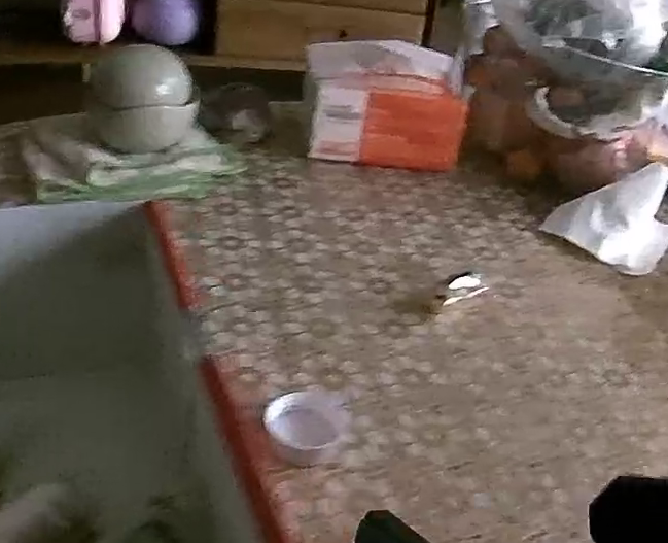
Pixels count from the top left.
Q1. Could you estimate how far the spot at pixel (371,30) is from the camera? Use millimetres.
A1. 1766 mm.

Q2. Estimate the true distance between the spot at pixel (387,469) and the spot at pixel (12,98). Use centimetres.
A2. 170.0 cm.

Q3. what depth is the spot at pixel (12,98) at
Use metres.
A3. 1.777 m.

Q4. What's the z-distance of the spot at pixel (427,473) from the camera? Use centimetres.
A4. 38.9 cm.

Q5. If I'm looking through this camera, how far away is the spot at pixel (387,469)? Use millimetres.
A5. 387 mm.

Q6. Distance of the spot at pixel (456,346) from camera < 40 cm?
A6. No.

